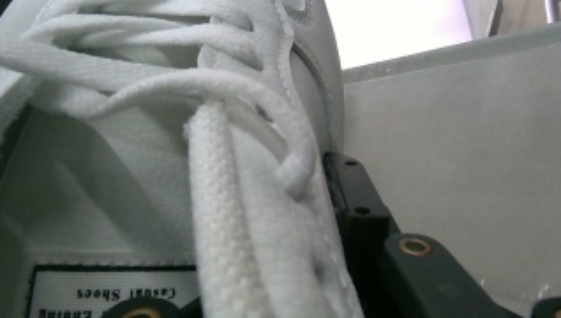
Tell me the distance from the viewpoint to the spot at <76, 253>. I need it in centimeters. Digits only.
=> 9.8
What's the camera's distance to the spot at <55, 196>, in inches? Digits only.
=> 3.9
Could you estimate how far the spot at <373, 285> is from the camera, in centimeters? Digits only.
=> 7.9
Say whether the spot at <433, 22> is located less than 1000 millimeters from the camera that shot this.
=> No
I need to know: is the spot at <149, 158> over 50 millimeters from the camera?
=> Yes
